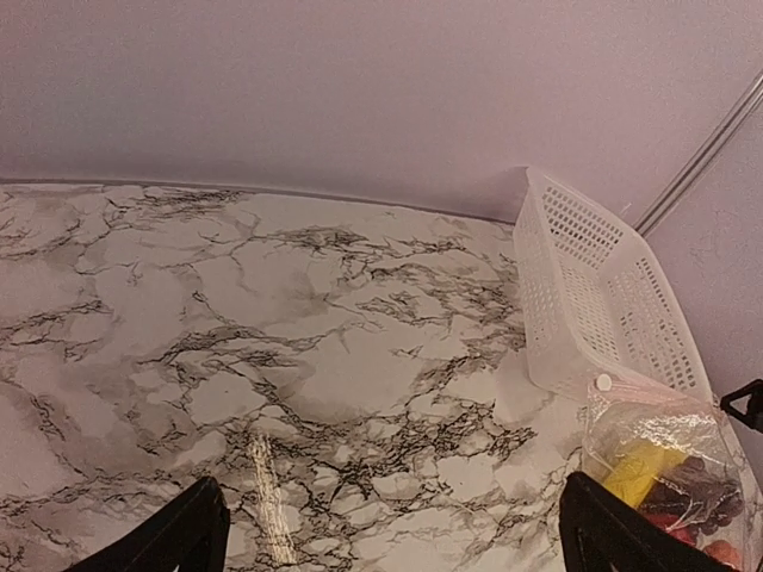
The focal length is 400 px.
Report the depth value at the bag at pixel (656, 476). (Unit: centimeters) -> Roughly 31.3 cm
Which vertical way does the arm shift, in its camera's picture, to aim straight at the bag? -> Down
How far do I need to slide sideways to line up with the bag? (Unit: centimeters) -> Right: 26.5 cm
